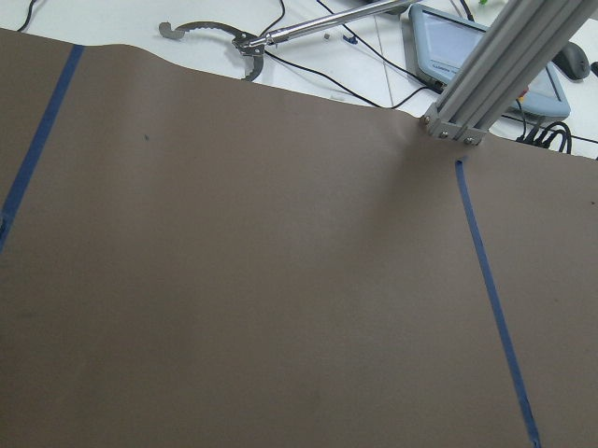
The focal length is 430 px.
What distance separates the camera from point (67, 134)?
35.4 centimetres

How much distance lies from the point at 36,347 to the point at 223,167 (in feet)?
0.65

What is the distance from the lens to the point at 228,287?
0.32m

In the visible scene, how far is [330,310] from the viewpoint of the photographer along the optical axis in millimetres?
338

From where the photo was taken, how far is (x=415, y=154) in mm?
467

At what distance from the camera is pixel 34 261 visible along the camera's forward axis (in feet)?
0.96

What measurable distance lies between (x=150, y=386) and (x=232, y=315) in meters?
0.07

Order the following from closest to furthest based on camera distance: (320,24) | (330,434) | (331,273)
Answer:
(330,434) < (331,273) < (320,24)

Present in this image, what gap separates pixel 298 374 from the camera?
0.995 feet

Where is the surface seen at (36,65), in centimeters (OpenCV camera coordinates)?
(-23.2, -14.3, 38.3)

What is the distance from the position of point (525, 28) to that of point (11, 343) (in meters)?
0.47

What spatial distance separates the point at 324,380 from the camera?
306 mm

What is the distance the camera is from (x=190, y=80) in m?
0.43

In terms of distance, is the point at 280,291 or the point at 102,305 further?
the point at 280,291

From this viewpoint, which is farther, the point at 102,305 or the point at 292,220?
the point at 292,220

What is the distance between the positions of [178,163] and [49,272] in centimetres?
13.3

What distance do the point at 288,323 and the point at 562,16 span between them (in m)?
0.35

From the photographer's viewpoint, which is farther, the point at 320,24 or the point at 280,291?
the point at 320,24

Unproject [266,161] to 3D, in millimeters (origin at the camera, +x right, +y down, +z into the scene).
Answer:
(-30, -61, 402)

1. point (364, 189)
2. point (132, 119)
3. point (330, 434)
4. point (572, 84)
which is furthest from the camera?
point (572, 84)

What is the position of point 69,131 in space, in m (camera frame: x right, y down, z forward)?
(-0.189, -0.079, 0.357)

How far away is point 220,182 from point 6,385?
0.21m

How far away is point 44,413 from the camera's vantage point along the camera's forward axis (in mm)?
248
